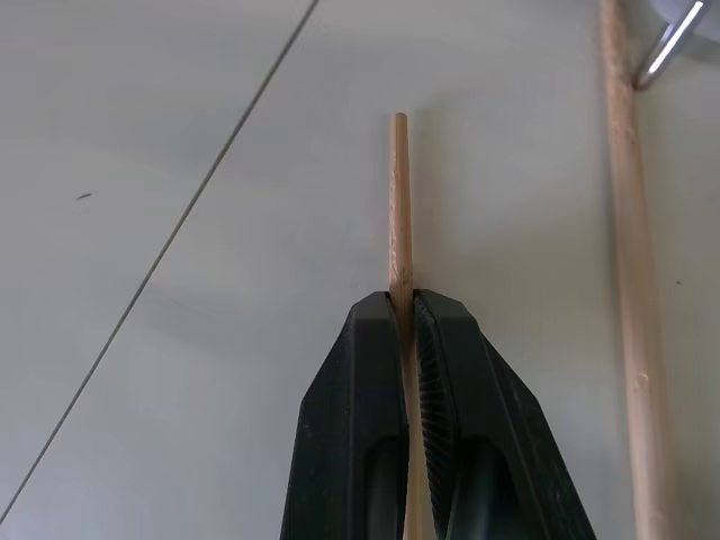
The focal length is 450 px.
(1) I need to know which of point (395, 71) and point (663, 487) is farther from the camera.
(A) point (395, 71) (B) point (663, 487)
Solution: (A)
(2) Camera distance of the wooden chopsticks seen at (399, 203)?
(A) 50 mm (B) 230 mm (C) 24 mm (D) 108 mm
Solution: (D)
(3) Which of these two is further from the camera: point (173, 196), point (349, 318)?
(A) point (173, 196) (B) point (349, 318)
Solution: (A)
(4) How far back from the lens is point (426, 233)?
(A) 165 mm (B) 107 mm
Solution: (B)
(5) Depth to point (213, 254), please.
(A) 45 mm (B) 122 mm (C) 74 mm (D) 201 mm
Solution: (B)
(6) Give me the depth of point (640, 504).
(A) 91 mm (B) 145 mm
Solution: (A)
